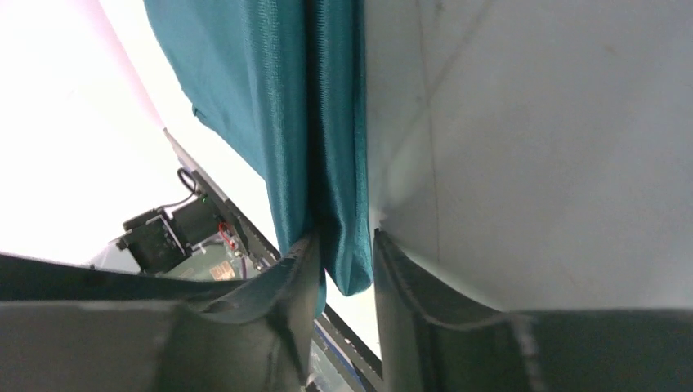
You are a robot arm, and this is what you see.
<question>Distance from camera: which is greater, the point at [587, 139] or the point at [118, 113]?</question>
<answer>the point at [118, 113]</answer>
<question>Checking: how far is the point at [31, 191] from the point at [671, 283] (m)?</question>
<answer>0.88 m</answer>
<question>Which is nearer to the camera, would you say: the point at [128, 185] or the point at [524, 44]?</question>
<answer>the point at [524, 44]</answer>
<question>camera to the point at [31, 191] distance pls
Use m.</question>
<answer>0.65 m</answer>
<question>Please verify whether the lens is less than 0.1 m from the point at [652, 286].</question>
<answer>yes</answer>
